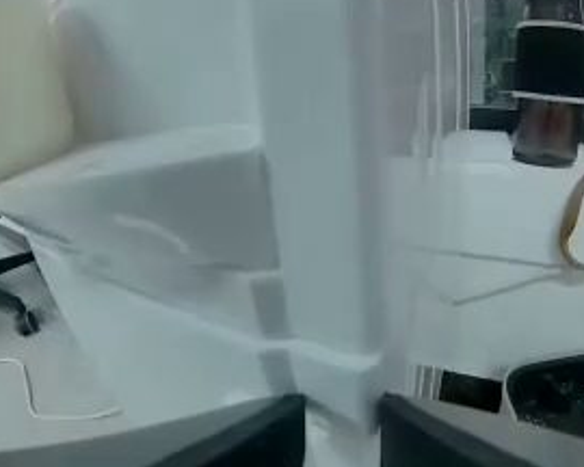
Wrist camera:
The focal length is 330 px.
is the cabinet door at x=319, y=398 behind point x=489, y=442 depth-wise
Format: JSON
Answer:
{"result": true}
